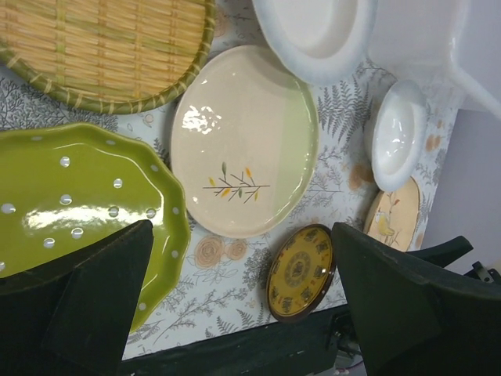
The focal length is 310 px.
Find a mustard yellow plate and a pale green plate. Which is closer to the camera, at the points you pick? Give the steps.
Mustard yellow plate: pixel (301, 274), depth ≈ 46.0 cm
Pale green plate: pixel (79, 182), depth ≈ 24.1 cm
Comparison: 24.1 < 46.0
Answer: pale green plate
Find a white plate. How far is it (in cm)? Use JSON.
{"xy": [244, 141], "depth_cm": 33.7}
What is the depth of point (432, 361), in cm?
7.2
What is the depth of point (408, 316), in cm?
8.1
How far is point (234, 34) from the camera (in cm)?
31.0
